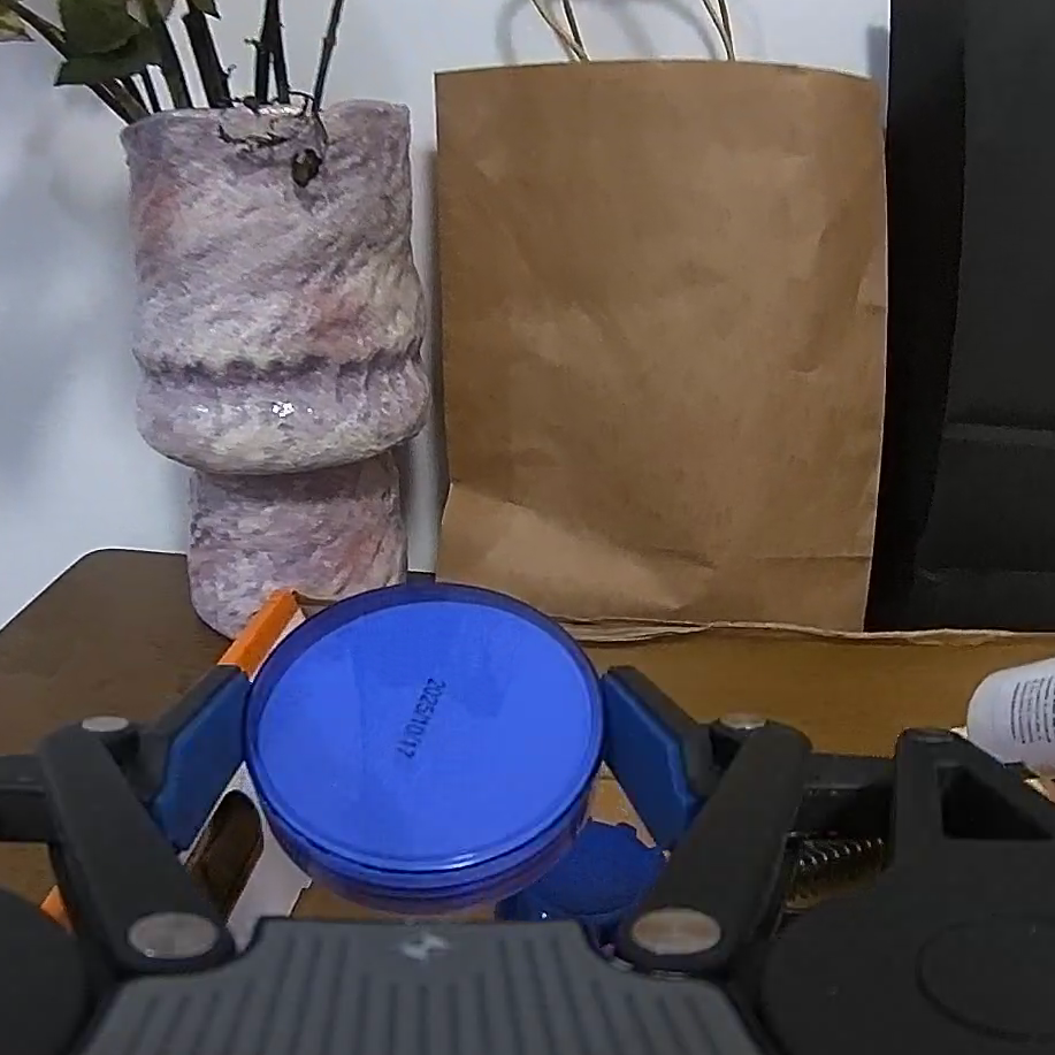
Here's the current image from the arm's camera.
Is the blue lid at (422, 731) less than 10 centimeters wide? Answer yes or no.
Yes.

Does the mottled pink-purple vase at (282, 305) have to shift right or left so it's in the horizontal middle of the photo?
Right.

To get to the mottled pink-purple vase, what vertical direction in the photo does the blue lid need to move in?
Up.

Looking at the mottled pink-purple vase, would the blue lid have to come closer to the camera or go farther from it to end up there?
Farther.

